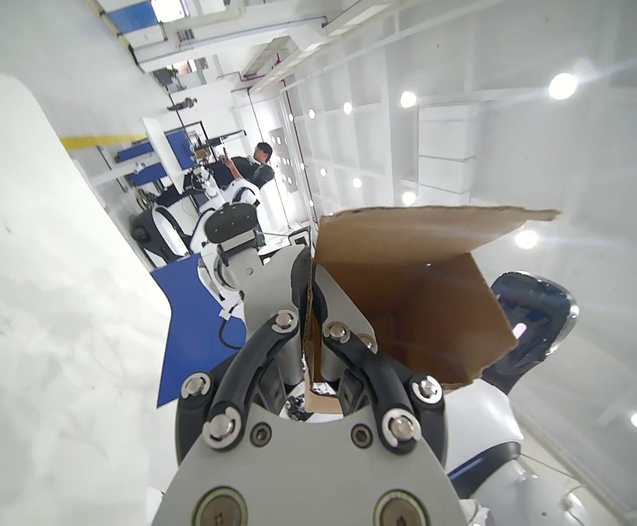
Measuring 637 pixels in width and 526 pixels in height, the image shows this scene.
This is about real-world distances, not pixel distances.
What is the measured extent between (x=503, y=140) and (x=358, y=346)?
5126 millimetres

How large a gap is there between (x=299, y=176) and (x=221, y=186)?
5.481 metres

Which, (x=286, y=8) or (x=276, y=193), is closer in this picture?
(x=286, y=8)

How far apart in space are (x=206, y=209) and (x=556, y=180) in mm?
4733

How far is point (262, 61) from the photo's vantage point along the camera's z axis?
6508 mm

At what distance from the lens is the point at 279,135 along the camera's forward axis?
7163mm

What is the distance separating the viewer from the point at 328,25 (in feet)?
16.522

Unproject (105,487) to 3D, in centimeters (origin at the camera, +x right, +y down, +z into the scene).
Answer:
(-25.2, 26.8, 25.9)

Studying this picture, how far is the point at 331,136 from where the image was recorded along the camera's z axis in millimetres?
6400

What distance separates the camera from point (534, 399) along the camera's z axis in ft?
12.759

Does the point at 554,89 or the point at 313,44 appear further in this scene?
the point at 313,44

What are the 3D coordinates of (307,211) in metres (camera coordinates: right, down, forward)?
(-0.085, -1.881, 7.797)

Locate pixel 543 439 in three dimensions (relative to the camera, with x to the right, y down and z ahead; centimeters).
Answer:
(414.4, 300.0, 376.9)

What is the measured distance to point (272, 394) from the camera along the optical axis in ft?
0.274

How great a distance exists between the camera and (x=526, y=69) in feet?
9.764

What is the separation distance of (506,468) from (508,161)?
4.857 meters

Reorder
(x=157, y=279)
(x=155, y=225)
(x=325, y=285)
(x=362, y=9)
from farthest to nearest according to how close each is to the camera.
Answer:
1. (x=362, y=9)
2. (x=155, y=225)
3. (x=157, y=279)
4. (x=325, y=285)

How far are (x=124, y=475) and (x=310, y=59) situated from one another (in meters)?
8.297

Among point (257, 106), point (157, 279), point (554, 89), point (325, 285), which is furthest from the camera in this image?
point (257, 106)

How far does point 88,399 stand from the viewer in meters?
0.300

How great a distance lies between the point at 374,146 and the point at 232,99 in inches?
171.02

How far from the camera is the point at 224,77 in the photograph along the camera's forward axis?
6.400 meters
